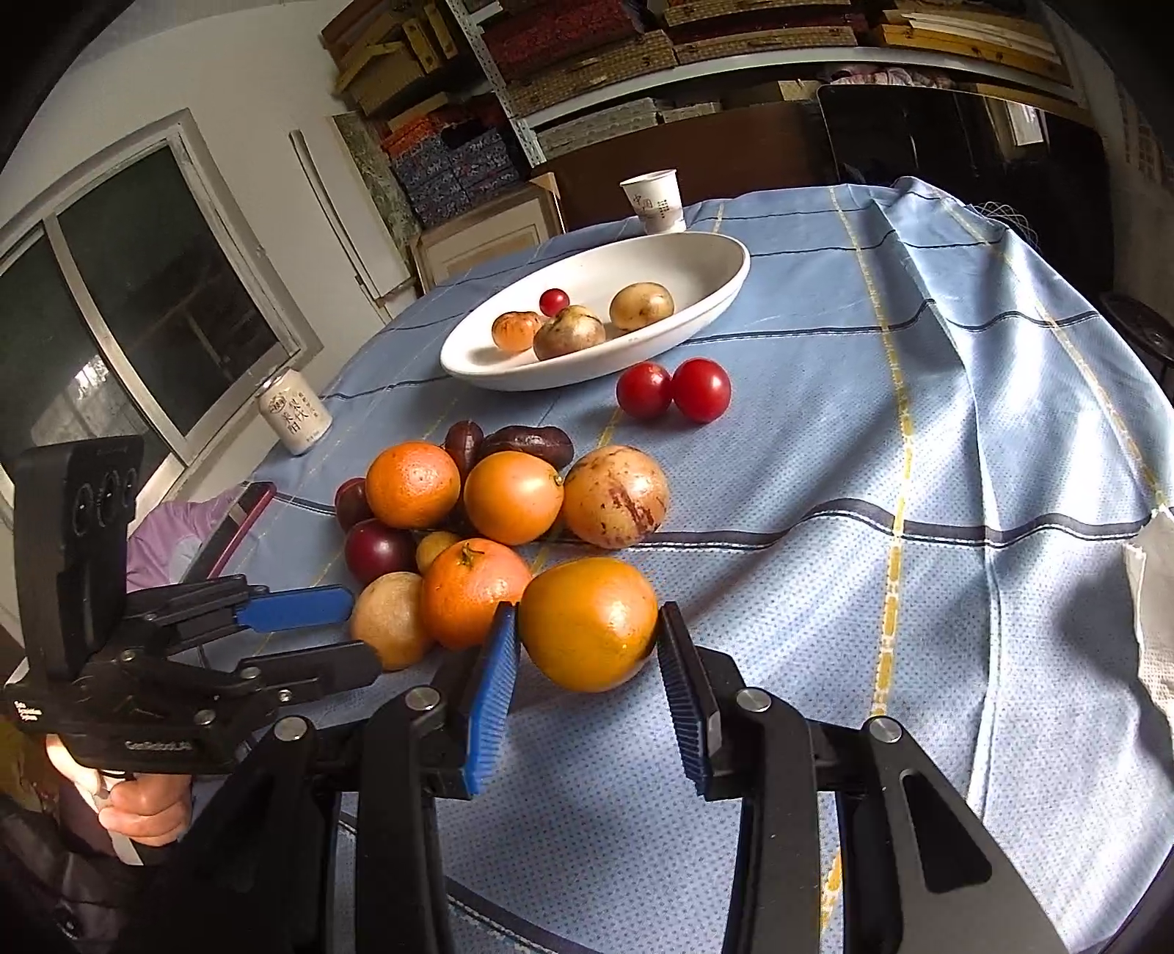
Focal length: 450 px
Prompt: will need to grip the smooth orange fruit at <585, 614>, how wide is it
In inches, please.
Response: 1.4 inches.

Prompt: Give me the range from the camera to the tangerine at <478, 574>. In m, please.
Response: 0.156 meters.

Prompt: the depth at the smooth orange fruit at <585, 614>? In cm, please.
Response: 10.8 centimeters.

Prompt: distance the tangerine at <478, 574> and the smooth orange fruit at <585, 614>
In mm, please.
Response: 61 millimeters.

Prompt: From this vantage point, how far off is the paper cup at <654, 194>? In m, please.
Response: 0.449 meters.

